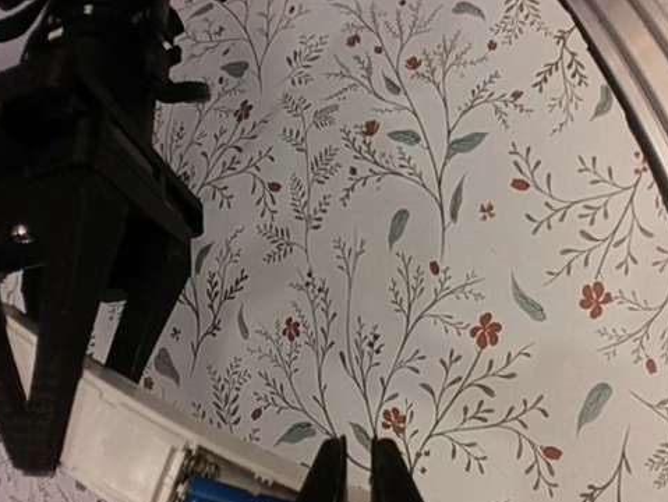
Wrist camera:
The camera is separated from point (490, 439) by 9 inches.
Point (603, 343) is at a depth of 9 inches.
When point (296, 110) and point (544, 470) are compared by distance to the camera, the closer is point (544, 470).
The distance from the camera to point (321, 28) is 14 inches.
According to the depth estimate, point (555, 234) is 10 inches from the camera.
